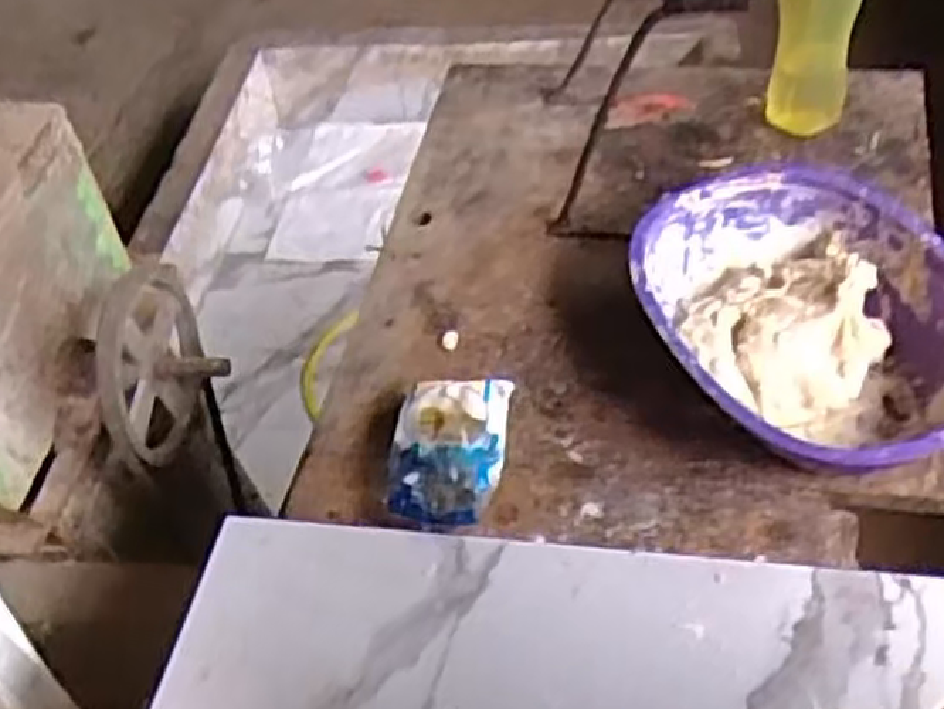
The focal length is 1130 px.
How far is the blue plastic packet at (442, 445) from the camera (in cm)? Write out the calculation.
Edge pixels: (450, 379), (450, 531)
True size ≈ 11.3 cm
Size in the image = 531 - 379 = 152 px
Distance = focal length · true size / size in the image = 1130 · 11.3 / 152 = 84.0 cm
